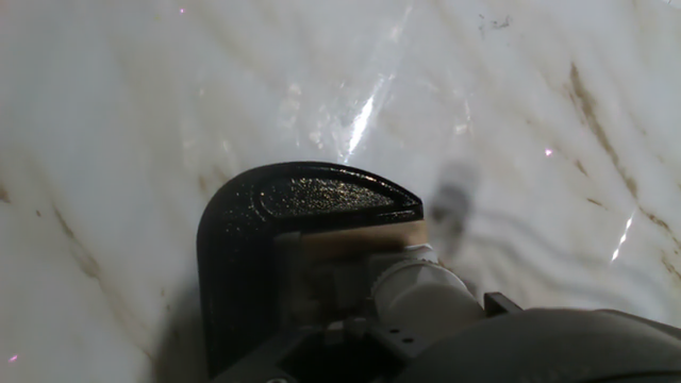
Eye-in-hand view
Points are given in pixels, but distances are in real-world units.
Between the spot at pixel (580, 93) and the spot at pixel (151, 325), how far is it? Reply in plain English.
I get 31.1 cm.

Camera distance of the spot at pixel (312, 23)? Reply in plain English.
29.9 cm or so.

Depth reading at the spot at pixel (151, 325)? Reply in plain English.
30.4 cm from the camera.

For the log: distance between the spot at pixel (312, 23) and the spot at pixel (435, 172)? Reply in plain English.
Roughly 12.2 cm.

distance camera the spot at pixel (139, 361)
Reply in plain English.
30.5 cm or so.

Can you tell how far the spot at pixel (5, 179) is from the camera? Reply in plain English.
Approximately 29.3 cm.

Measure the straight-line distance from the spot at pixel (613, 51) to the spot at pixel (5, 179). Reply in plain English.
Roughly 38.9 cm.

